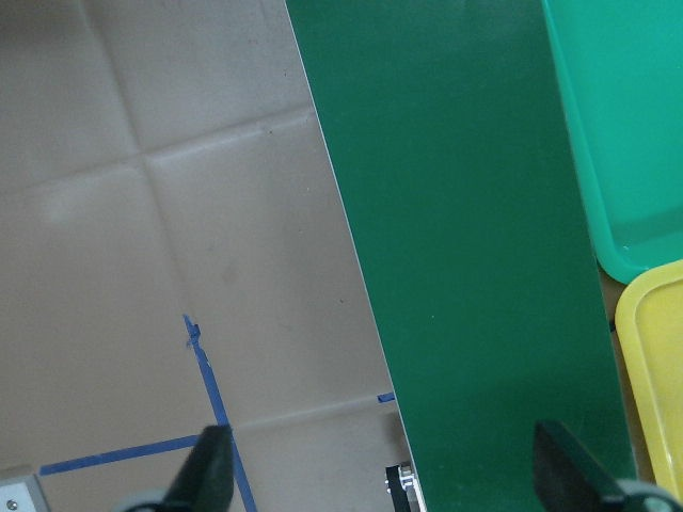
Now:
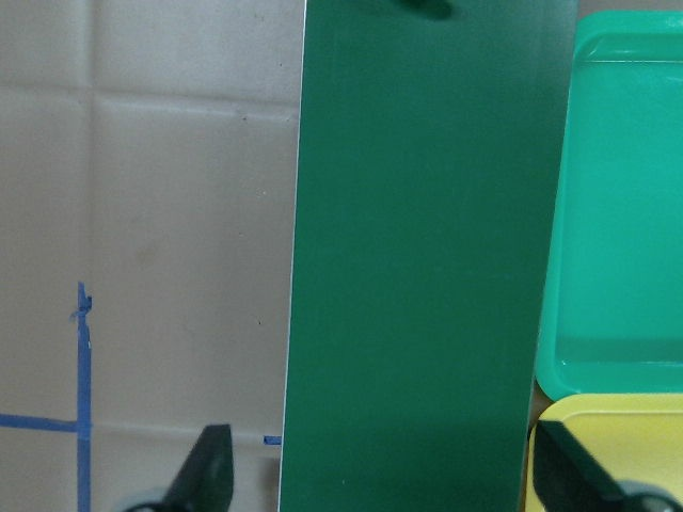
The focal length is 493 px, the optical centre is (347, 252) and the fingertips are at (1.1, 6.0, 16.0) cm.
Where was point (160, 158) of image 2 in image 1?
[214, 190]
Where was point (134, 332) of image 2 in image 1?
[241, 341]
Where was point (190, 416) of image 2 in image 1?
[309, 398]
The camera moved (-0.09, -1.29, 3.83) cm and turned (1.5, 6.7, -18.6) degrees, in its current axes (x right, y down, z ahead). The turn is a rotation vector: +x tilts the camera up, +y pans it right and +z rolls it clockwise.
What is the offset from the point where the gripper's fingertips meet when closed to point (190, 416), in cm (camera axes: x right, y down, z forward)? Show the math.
Match in image 1: (309, 398)
Lens distortion: small
With the camera's turn undone = (309, 398) rotated by (-1.5, -6.7, 18.6) degrees = (202, 385)
Disparity in y = 385 − 416 = -31 px
Pixels from centre = 385 − 252 = 133 px
Depth = (focal length × move down − pixels from centre × move ahead) ÷ disparity = (493 × (-1.29) − 133 × 3.83) ÷ (-31) = (-635.97 − 509.39) ÷ (-31) = -1145.36 ÷ (-31) = 36.9 cm
Right of the camera = (x − centre x) × depth ÷ focal length = (190 − 347) × 36.9 ÷ 493 = -11.8 cm
Down from the camera = (y − centre y) × depth ÷ focal length = (416 − 252) × 36.9 ÷ 493 = 12.3 cm
Offset = (right, down, depth) − fingertips = (-11.8, 12.3, 36.9) − (1.1, 6.0, 16.0) = (-12.9, 6.3, 20.9) cm
Would closing now pinch that exact spot? no
